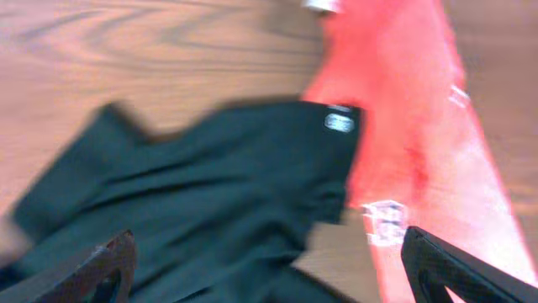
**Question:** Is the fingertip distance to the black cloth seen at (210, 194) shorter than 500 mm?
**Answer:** Yes

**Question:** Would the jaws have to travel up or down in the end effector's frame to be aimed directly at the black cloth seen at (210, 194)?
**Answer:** Down

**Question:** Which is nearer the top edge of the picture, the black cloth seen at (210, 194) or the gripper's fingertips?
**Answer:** The black cloth seen at (210, 194)

